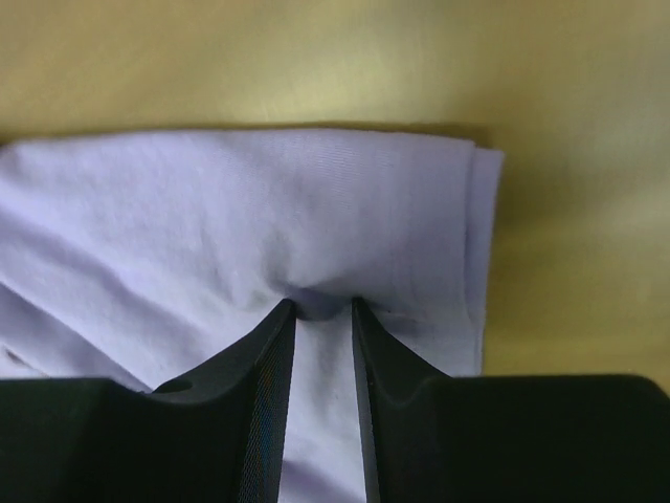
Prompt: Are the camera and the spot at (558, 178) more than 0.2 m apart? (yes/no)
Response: No

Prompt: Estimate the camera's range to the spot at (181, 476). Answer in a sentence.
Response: I'd say 0.054 m.

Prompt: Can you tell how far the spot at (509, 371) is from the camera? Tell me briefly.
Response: Roughly 0.140 m from the viewpoint.

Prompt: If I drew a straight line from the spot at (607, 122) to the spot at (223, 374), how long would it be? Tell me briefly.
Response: Around 0.104 m.

